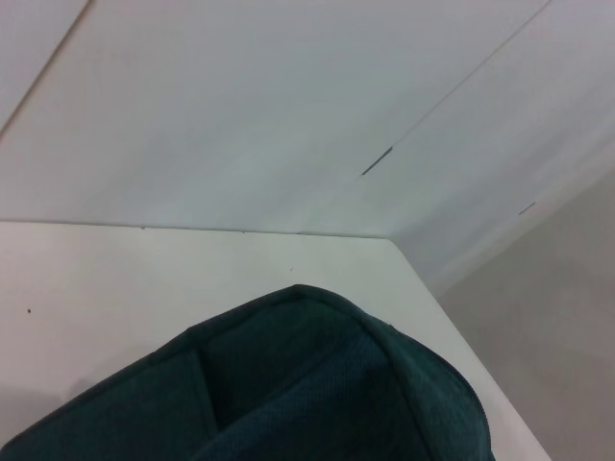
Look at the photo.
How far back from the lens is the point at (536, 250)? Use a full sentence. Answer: From the lens, the point at (536, 250) is about 1.423 m away.
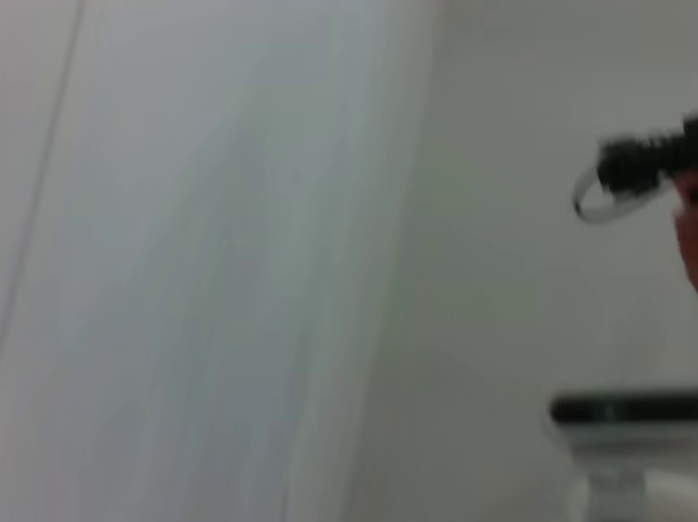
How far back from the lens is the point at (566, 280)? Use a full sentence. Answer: From the lens, the point at (566, 280) is about 1.591 m away.
